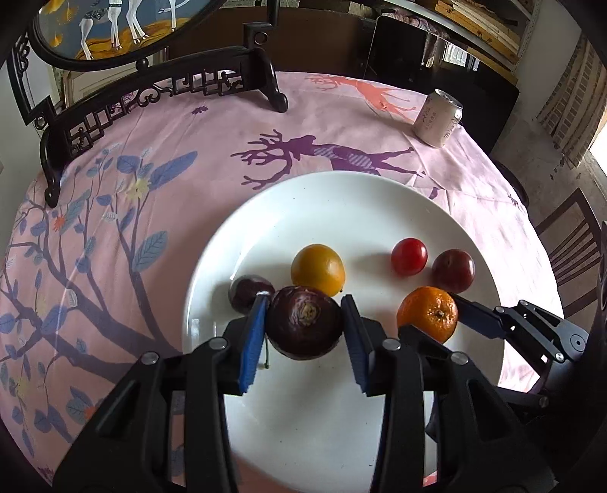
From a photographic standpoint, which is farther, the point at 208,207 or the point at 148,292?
the point at 208,207

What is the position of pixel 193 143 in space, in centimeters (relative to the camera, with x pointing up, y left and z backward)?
(11.7, 13.4, -24.3)

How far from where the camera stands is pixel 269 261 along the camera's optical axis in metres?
0.17

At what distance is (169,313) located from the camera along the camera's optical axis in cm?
14.7

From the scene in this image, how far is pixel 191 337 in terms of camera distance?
4.47 inches

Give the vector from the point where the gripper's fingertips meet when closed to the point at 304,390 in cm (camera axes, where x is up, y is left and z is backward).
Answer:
(-6.4, -0.1, -0.1)

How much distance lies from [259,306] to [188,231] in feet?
0.38

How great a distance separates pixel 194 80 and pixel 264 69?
108mm

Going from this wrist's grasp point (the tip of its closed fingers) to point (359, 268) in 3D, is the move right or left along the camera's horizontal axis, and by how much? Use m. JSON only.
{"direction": "right", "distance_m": 0.046}

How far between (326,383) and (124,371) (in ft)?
0.50

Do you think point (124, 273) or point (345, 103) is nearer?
point (124, 273)

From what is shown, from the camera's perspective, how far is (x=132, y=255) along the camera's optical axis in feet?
0.54

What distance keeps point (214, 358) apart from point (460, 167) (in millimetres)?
393

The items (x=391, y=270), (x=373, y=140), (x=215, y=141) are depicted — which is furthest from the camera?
(x=373, y=140)

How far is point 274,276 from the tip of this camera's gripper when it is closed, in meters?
0.04

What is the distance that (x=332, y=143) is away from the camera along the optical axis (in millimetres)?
274

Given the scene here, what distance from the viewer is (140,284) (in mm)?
154

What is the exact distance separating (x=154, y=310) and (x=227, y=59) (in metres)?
0.34

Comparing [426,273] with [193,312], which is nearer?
[193,312]

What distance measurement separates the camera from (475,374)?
54mm

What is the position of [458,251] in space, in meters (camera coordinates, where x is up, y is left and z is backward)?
(-0.009, -0.129, -0.164)

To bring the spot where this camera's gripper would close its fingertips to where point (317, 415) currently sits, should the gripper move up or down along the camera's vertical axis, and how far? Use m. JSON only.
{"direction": "down", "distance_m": 0.081}

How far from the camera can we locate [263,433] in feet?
0.35

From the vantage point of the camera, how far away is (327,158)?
9.96 inches

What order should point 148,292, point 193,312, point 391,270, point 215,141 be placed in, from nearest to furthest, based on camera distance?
1. point 193,312
2. point 148,292
3. point 391,270
4. point 215,141

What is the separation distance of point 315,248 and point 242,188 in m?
0.11

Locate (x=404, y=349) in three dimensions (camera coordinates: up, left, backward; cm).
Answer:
(-4.0, -3.7, -7.3)
